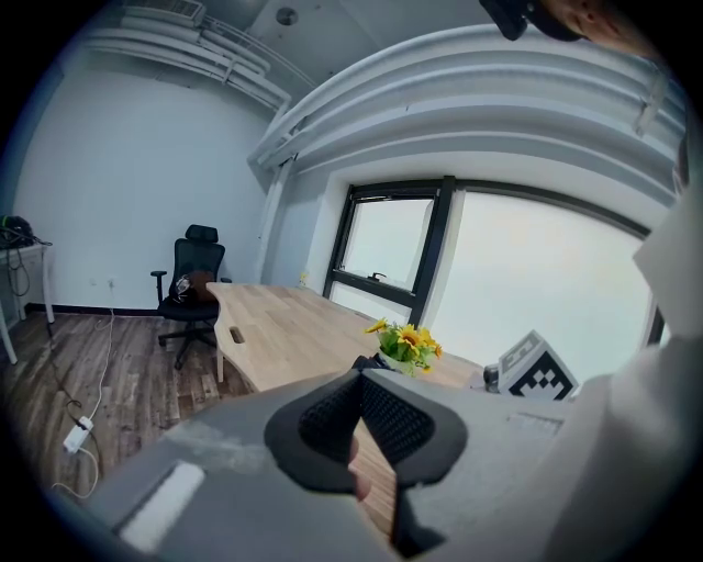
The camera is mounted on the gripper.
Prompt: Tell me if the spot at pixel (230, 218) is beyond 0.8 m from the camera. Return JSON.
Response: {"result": true}

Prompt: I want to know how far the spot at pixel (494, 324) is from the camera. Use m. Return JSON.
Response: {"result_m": 0.803}

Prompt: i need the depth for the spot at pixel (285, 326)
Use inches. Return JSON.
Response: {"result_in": 23.8}

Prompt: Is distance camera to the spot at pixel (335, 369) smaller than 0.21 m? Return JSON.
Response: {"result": false}

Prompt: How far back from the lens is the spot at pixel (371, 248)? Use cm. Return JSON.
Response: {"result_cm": 136.6}

